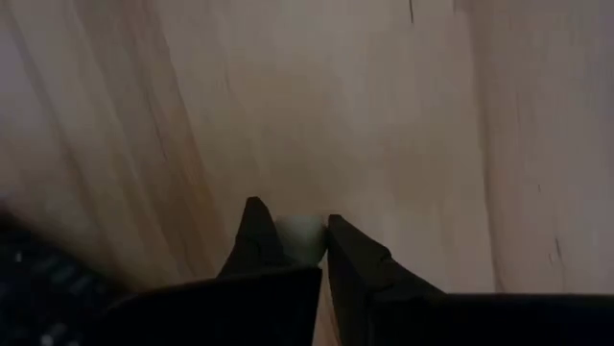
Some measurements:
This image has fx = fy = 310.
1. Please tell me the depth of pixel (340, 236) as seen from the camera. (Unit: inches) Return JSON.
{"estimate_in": 3.4}
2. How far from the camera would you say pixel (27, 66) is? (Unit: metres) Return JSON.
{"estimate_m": 0.115}
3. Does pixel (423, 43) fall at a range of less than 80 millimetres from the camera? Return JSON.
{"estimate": false}
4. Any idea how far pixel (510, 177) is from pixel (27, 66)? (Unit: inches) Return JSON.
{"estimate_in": 7.8}
